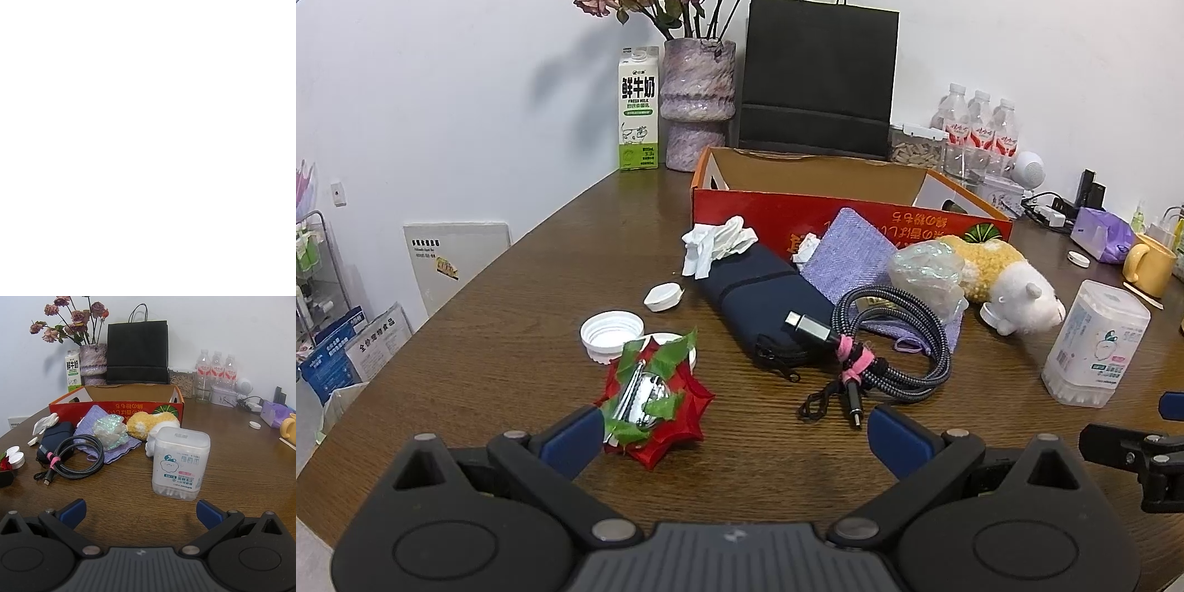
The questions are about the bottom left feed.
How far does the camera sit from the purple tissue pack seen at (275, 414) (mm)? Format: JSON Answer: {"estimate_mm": 458}
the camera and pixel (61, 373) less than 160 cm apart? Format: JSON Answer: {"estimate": true}
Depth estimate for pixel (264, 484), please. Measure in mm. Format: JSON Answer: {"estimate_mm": 240}
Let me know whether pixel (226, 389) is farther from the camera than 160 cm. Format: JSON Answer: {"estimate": false}
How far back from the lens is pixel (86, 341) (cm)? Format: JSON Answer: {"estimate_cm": 63.4}
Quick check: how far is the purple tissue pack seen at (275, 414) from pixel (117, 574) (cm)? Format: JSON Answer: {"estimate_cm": 63.0}
